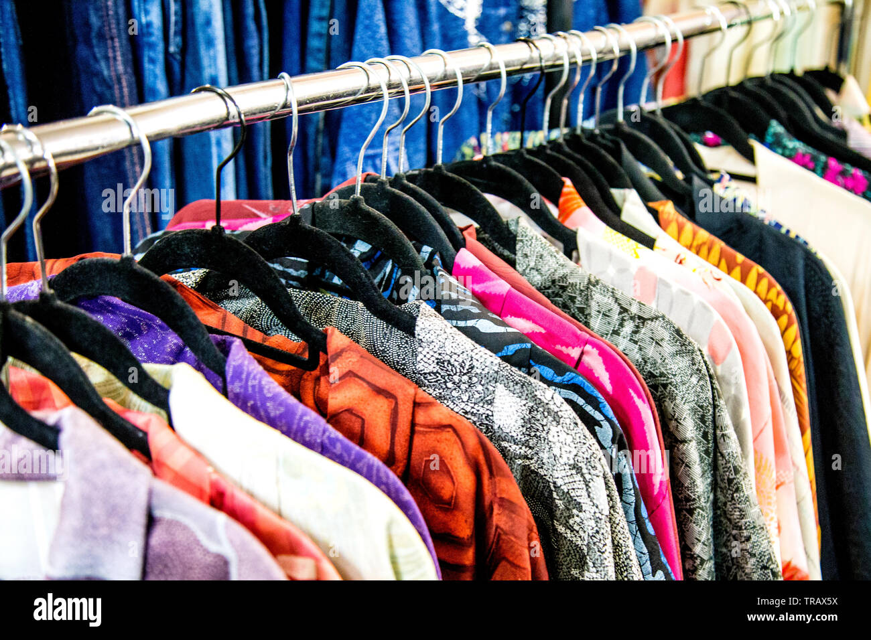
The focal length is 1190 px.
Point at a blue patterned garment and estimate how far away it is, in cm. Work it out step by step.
Pixel: (484, 336)
Endpoints: (140, 245), (671, 576)
Size in pixels = sqrt((671 - 140)^2 + (576 - 245)^2) = 626 px
Physical size: about 53.2 cm
Distance from the camera = focal length * physical size / size in pixels = 1190 * 53.2 / 626 = 101.1 cm
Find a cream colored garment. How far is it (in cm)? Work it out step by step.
Pixel: (287, 477)
Endpoints: (78, 359), (434, 578)
Size in pixels = sqrt((434 - 78)^2 + (578 - 359)^2) = 418 px
Physical size: about 28.9 cm
Distance from the camera = focal length * physical size / size in pixels = 1190 * 28.9 / 418 = 82.3 cm
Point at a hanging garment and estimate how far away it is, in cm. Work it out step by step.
Pixel: (502, 420)
Endpoints: (179, 274), (638, 567)
Size in pixels = sqrt((638 - 179)^2 + (567 - 274)^2) = 545 px
Physical size: about 44.3 cm
Distance from the camera = focal length * physical size / size in pixels = 1190 * 44.3 / 545 = 96.7 cm
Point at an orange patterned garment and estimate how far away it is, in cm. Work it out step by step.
Pixel: (400, 440)
Endpoints: (26, 262), (545, 558)
Size in pixels = sqrt((545 - 26)^2 + (558 - 262)^2) = 597 px
Physical size: about 46.6 cm
Distance from the camera = focal length * physical size / size in pixels = 1190 * 46.6 / 597 = 92.9 cm
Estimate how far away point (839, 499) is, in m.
1.235
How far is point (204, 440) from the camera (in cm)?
83.3
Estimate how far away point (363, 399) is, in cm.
93.8
